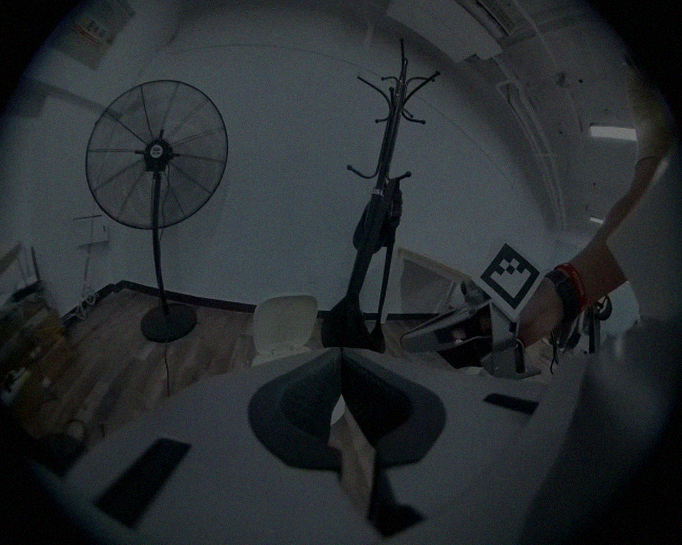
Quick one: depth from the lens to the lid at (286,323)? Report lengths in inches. 18.4 inches
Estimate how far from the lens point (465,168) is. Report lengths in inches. 52.5 inches
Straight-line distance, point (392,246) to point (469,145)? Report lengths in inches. 74.2 inches
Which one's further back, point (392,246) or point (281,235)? point (281,235)
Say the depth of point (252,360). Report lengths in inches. 32.5 inches
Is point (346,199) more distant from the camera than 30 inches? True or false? true
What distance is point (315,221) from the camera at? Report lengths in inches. 45.1 inches
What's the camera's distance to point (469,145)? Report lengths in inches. 49.2 inches
